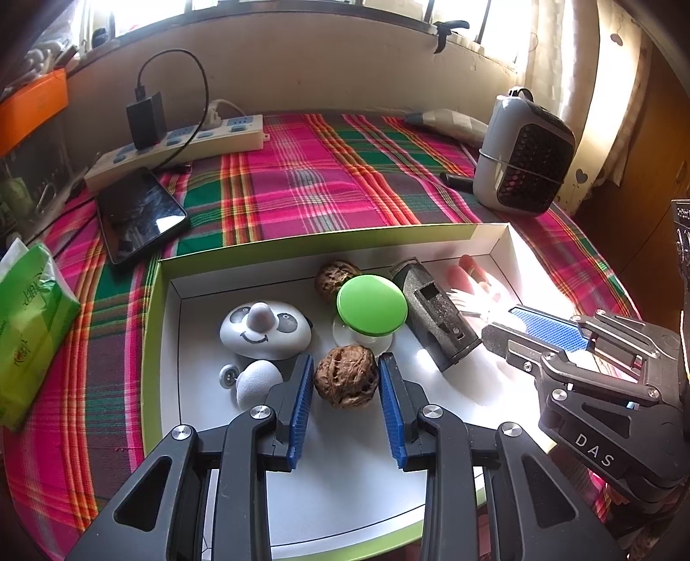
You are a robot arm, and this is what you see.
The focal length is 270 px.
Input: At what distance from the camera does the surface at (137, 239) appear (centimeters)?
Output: 15.8 cm.
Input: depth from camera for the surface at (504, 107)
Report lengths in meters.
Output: 0.169 m.
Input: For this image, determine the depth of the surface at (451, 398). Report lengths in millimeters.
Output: 129 mm.
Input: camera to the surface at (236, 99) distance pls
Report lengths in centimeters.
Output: 32.6 cm.
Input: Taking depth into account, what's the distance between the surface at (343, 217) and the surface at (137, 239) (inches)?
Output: 6.6 in.
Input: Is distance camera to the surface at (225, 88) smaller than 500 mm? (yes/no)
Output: Yes.
